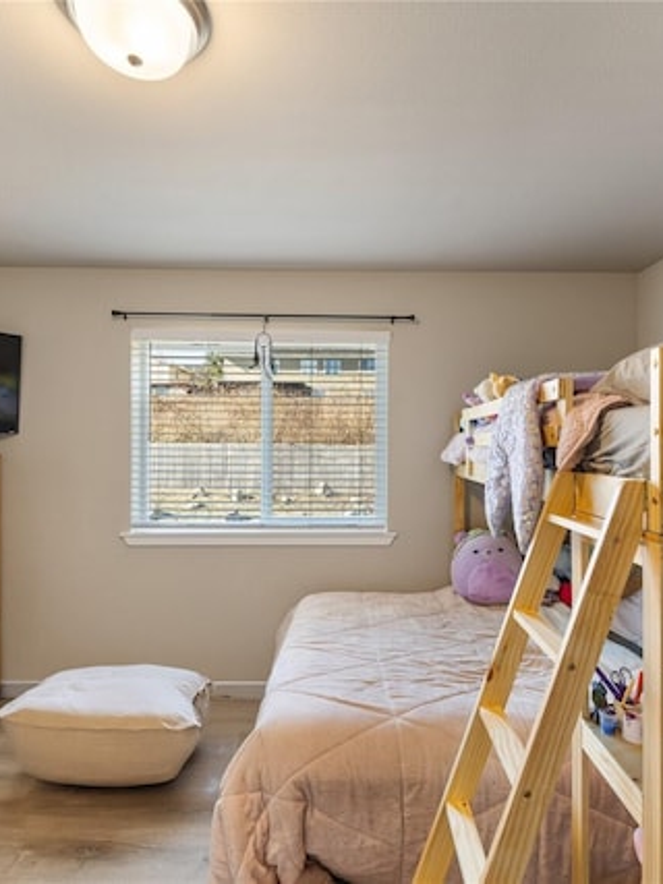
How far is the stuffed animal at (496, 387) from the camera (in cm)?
239.6
